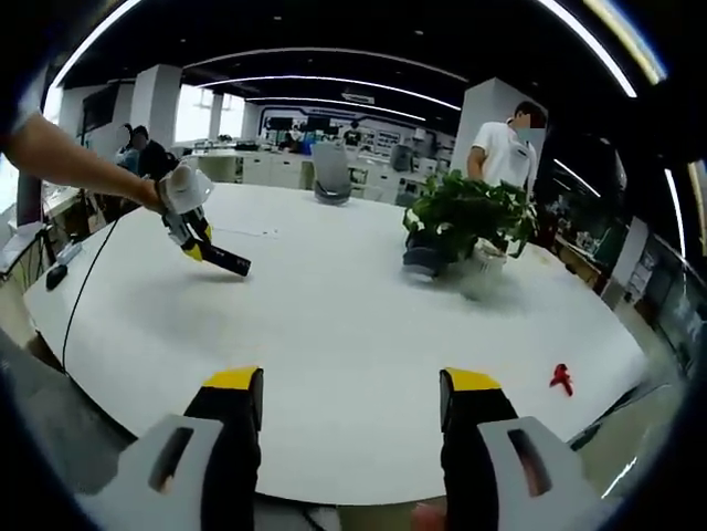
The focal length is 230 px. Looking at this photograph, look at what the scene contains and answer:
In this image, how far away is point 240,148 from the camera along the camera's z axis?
295.9cm

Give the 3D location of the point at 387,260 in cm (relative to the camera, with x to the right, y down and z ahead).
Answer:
(9.3, -1.2, 62.0)

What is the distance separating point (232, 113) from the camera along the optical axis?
166.78 inches

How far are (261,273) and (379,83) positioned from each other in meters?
4.729

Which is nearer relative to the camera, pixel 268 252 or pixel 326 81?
pixel 268 252

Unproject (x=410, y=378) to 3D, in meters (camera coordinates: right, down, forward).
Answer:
(0.085, 0.168, 0.307)

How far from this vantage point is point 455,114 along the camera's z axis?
4.030m

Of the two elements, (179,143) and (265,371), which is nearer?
(265,371)

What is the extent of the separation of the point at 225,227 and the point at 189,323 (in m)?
0.402

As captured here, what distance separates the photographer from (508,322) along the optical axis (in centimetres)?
46.0

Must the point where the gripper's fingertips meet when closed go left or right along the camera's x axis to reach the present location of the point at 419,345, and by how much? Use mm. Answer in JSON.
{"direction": "right", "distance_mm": 103}

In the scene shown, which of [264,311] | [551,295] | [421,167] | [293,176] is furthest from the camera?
[421,167]

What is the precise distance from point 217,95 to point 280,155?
12.138ft

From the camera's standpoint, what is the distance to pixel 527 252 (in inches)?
39.85

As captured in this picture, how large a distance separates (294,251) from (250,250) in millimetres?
113

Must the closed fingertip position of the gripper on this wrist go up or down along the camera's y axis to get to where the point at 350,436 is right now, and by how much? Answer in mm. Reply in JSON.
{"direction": "down", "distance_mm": 145}

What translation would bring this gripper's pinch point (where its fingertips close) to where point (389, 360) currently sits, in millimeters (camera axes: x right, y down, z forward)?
(46, 91, 207)

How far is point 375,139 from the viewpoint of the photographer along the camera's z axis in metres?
4.714

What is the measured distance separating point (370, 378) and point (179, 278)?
42.2 cm

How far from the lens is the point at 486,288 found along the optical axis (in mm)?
493

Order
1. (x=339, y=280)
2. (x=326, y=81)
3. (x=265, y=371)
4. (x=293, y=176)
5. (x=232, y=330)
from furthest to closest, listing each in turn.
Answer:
(x=326, y=81) → (x=293, y=176) → (x=339, y=280) → (x=232, y=330) → (x=265, y=371)

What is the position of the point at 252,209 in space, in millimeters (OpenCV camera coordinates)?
(-369, -205, 790)

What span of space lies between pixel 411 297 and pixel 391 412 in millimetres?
275

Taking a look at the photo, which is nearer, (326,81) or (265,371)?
(265,371)

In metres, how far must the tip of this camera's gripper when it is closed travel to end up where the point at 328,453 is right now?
0.172

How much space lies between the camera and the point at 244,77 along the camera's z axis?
10.884ft

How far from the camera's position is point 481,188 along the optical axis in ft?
1.747
